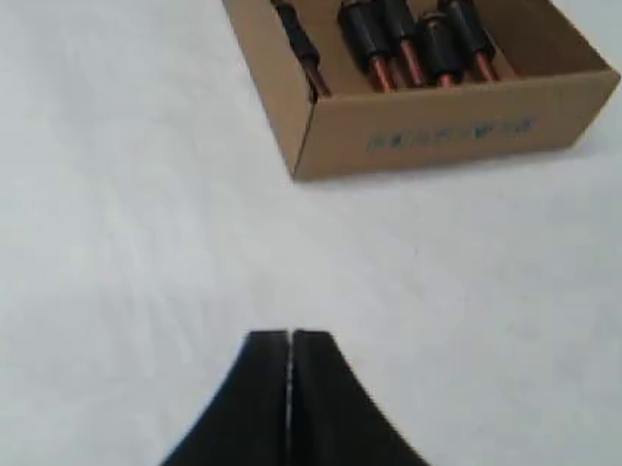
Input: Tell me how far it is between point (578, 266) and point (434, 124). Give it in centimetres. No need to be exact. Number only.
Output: 12
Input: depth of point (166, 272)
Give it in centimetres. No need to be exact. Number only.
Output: 34
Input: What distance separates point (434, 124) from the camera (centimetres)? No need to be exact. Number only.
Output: 39
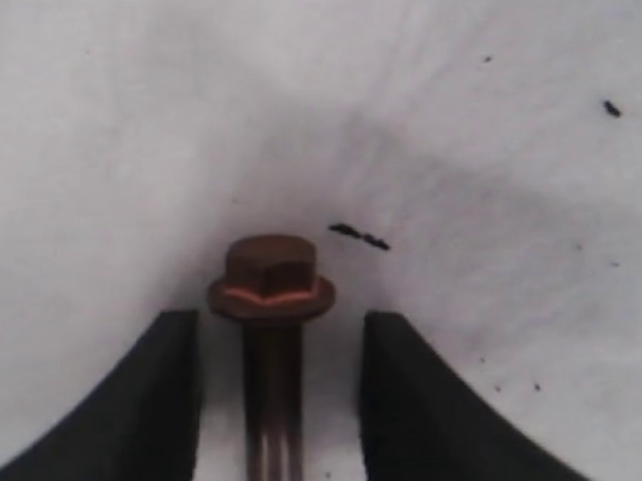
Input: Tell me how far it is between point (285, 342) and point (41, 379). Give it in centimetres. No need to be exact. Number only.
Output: 4
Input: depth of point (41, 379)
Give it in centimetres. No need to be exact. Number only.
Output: 12
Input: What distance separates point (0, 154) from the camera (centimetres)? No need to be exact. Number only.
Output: 11
